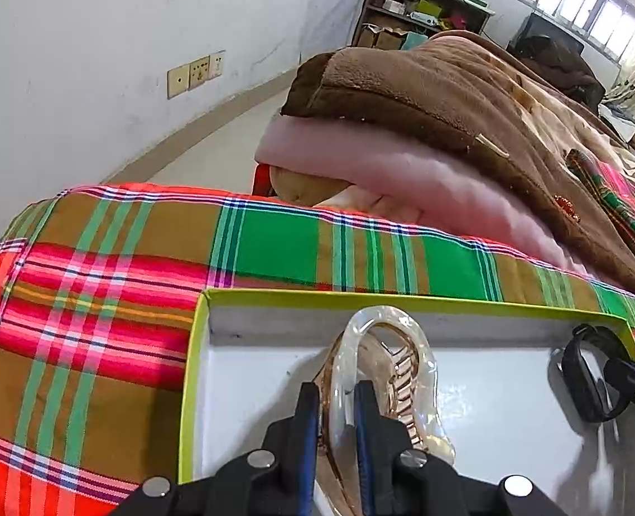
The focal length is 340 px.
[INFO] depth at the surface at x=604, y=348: 176mm
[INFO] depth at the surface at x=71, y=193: 181mm
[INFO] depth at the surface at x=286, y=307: 137mm
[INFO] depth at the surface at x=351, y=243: 196mm
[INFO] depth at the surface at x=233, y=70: 1047mm
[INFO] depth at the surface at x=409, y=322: 134mm
